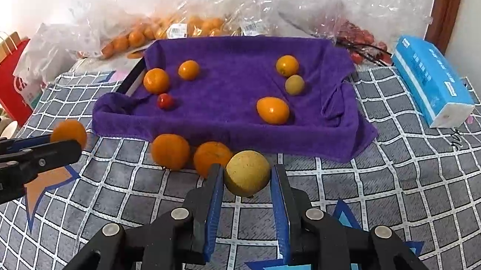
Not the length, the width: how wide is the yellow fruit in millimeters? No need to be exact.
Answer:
24 mm
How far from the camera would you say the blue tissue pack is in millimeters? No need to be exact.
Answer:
240 mm
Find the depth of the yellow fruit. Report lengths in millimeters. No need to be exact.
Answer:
106 mm
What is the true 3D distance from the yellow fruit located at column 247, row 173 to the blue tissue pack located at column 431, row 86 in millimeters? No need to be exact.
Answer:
297 mm
